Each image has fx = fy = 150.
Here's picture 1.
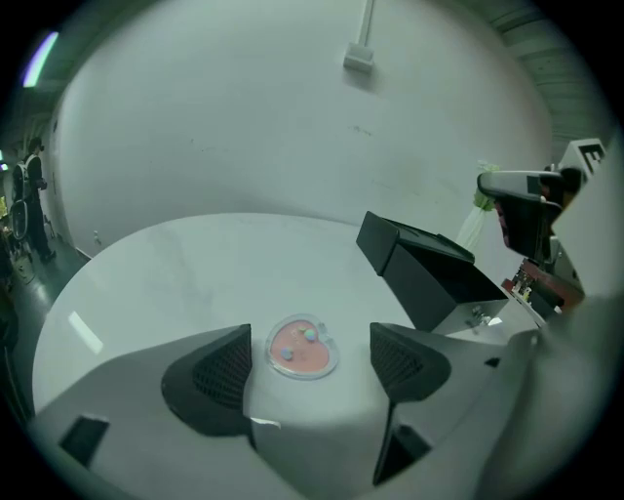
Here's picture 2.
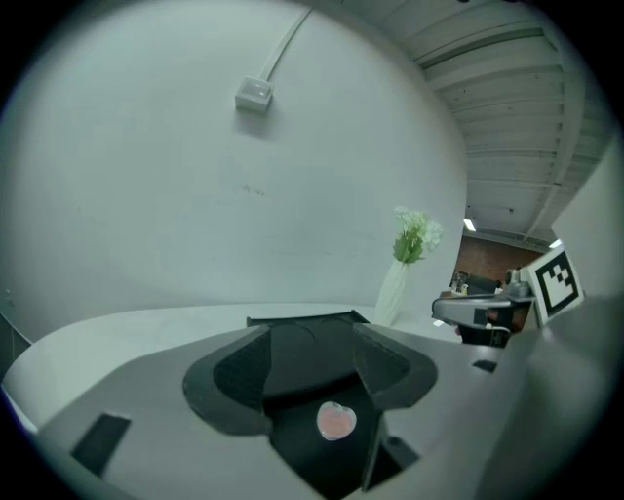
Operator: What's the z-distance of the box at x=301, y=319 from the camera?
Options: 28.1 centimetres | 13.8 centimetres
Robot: 28.1 centimetres
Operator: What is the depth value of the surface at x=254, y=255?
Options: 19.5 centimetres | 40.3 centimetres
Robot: 40.3 centimetres
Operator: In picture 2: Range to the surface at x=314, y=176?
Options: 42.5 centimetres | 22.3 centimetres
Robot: 42.5 centimetres
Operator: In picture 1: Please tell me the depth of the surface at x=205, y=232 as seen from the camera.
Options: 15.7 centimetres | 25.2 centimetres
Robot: 25.2 centimetres
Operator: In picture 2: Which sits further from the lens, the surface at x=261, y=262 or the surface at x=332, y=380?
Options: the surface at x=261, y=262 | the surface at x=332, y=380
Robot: the surface at x=261, y=262
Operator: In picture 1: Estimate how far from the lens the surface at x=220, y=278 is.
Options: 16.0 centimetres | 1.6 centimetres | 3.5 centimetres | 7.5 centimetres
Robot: 16.0 centimetres
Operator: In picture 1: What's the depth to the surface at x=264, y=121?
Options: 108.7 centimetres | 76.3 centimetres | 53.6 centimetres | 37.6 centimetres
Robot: 37.6 centimetres
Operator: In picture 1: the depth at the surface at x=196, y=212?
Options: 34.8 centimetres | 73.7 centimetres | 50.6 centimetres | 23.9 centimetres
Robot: 50.6 centimetres
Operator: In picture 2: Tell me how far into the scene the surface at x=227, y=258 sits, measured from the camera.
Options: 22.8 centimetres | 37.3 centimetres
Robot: 37.3 centimetres
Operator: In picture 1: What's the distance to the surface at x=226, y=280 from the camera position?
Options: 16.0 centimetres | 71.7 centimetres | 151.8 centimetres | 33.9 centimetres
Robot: 16.0 centimetres
